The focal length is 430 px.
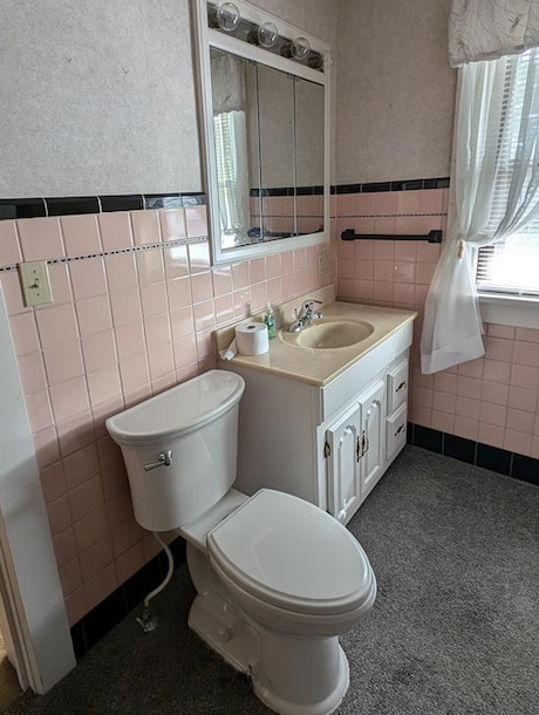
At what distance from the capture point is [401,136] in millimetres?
1945

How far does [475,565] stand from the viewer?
1752 mm

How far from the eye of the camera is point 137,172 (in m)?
1.25

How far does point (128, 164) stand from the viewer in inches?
48.2

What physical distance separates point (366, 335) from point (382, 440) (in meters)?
0.51

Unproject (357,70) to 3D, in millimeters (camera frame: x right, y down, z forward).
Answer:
(434, -1413, 1962)

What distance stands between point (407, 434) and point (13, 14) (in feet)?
7.84

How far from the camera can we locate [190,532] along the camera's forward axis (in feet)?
4.59

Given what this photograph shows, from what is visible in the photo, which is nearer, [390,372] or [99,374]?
[99,374]

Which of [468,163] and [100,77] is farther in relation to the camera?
[468,163]

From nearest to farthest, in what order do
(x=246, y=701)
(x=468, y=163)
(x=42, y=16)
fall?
(x=42, y=16)
(x=246, y=701)
(x=468, y=163)

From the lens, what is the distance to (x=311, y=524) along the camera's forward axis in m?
1.32

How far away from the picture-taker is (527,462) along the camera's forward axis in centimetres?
214

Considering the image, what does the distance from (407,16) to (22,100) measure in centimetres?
172

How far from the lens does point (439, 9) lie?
5.56 ft

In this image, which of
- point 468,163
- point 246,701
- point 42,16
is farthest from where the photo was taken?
point 468,163

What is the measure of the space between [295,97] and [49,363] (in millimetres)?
1568

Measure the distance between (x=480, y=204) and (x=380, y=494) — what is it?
140cm

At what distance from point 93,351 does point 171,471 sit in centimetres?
43

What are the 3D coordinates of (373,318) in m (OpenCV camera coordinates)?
(0.50, -0.20, 2.06)

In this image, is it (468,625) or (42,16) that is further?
(468,625)

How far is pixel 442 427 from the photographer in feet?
7.64

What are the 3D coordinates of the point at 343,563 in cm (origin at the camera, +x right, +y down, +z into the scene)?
(20, 53, 120)
